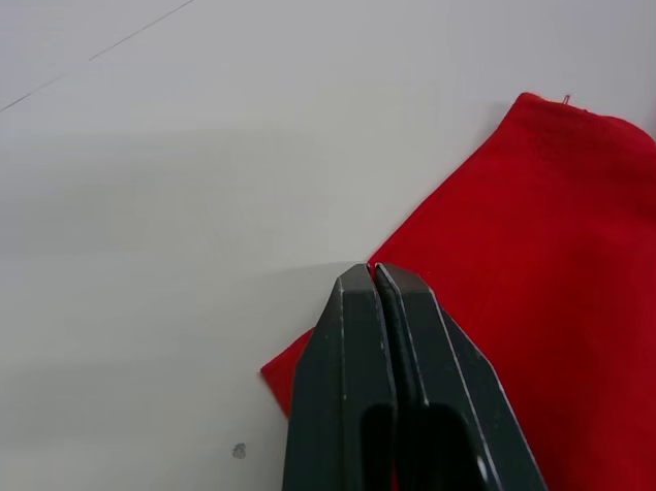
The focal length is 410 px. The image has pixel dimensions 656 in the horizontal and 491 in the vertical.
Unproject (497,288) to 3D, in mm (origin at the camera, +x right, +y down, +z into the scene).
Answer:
(43, 11, 104)

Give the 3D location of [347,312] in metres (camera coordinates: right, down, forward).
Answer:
(0.003, 0.011, 0.069)

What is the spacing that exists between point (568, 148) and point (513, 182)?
2.2 cm

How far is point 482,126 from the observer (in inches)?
4.82

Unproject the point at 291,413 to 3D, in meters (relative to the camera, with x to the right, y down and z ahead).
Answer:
(-0.005, 0.023, 0.055)

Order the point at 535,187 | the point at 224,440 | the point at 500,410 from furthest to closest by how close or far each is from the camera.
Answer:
the point at 535,187 → the point at 224,440 → the point at 500,410

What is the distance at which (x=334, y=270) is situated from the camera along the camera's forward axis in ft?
0.334

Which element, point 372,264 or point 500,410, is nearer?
point 500,410

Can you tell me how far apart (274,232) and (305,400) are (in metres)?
0.058

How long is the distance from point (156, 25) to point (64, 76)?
0.125 ft

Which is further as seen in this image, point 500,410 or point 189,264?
point 189,264

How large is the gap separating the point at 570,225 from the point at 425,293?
6.2 centimetres

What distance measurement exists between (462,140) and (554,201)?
31mm

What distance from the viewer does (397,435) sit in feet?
0.200

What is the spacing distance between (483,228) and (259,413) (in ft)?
0.243

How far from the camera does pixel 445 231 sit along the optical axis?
0.109 meters

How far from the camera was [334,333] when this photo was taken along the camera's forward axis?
2.58 inches

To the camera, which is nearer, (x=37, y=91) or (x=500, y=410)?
(x=500, y=410)

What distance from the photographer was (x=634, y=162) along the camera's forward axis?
115mm

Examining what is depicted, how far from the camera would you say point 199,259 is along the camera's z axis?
0.103m

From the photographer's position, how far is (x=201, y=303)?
0.097 meters

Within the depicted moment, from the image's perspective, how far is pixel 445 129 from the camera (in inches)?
4.78

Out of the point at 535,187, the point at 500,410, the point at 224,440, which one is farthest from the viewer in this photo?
the point at 535,187
